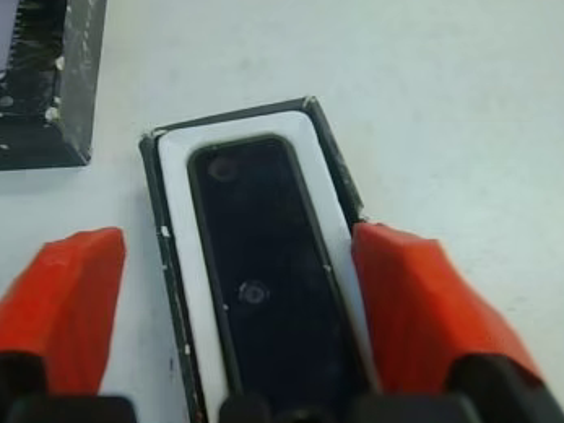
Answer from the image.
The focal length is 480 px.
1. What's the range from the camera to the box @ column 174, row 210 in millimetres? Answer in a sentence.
The z-distance from the camera to the box @ column 174, row 210 is 120 mm.
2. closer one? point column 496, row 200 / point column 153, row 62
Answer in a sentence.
For point column 496, row 200 versus point column 153, row 62, closer to the camera is point column 496, row 200.
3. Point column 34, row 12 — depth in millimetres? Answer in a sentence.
Point column 34, row 12 sits 146 mm from the camera.
